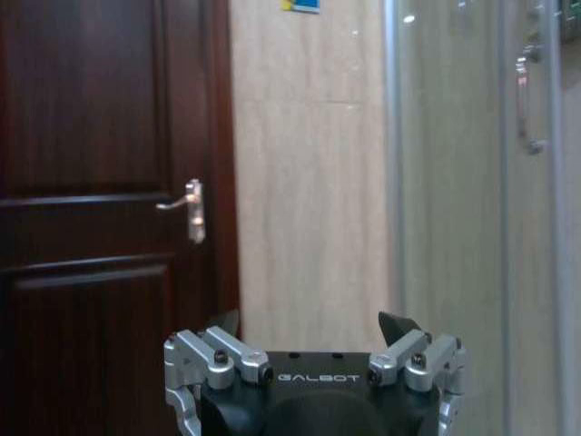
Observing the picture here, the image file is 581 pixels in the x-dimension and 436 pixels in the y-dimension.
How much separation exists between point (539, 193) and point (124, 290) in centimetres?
103.3

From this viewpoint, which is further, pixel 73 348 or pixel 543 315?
pixel 73 348

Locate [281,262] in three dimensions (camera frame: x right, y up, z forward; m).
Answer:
(-0.037, -0.093, 0.878)

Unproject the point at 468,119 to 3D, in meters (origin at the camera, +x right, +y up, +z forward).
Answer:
(0.433, 0.189, 0.733)

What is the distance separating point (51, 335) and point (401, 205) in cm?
105.7

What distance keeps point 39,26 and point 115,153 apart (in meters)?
0.311

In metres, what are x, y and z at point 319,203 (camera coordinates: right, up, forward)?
(0.075, 0.039, 0.909)

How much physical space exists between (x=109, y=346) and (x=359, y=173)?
83.6cm

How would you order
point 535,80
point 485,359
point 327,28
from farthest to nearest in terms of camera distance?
point 327,28, point 485,359, point 535,80

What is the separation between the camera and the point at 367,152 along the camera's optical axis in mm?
953

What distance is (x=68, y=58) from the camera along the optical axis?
822mm

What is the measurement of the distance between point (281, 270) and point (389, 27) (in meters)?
0.672

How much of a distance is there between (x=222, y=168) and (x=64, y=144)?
44.4 cm

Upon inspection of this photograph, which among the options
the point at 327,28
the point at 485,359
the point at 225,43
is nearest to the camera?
the point at 485,359

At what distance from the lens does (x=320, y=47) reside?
912 millimetres

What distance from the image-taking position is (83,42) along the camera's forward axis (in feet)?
2.720

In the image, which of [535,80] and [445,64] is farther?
[445,64]

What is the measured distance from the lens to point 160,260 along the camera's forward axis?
88.0cm

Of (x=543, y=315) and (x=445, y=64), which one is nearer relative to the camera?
(x=543, y=315)

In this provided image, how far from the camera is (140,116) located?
2.831 ft

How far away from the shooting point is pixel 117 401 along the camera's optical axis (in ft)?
2.806

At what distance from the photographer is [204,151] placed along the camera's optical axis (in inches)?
34.45

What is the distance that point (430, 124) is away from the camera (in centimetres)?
89.7
